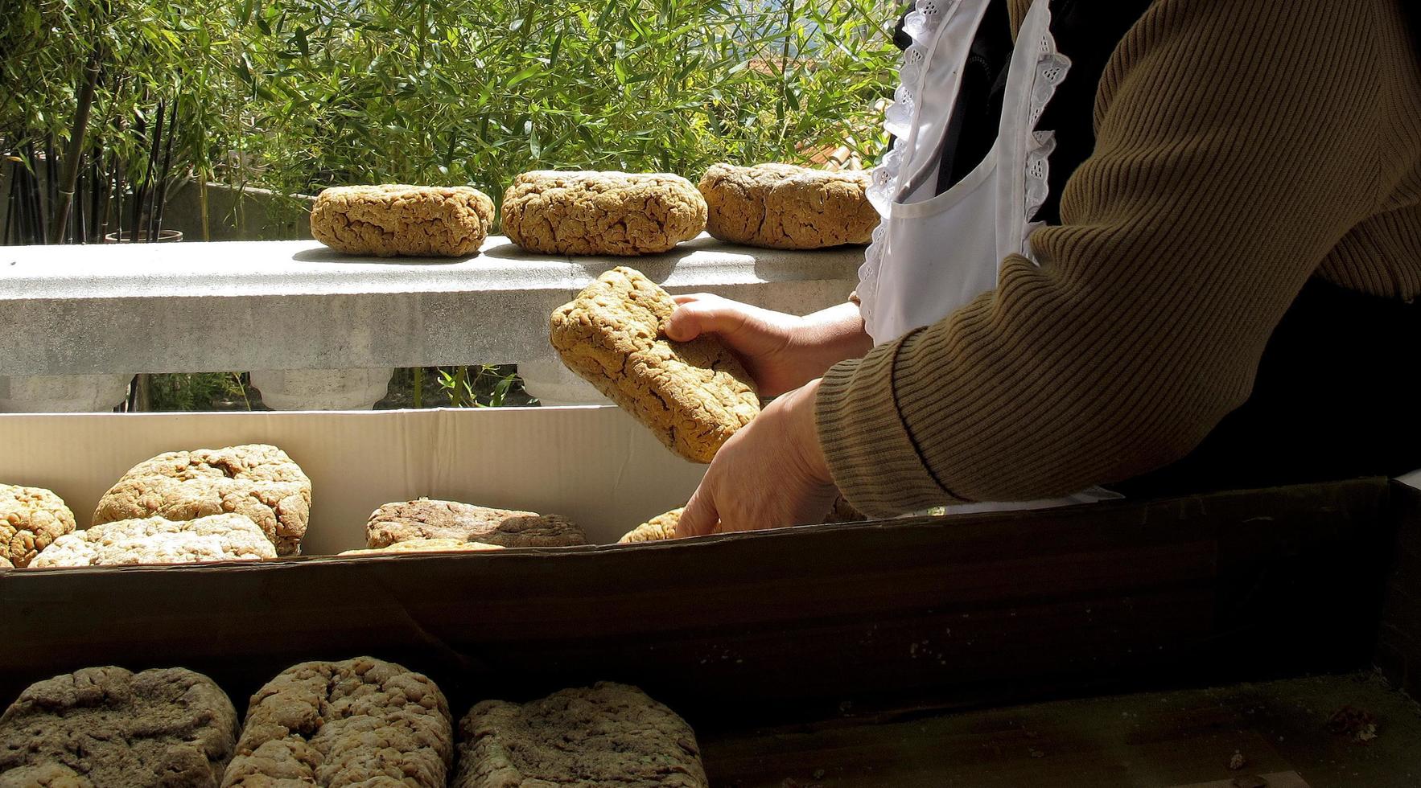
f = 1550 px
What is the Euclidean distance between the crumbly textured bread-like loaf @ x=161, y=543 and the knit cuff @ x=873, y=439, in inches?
22.9 inches.
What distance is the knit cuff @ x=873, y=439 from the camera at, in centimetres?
88.6 centimetres.
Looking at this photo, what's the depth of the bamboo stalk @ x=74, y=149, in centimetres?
222.2 centimetres.
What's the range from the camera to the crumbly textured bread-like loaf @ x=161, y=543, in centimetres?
116.1 centimetres.
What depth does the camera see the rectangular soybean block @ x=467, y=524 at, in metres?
1.292 metres.
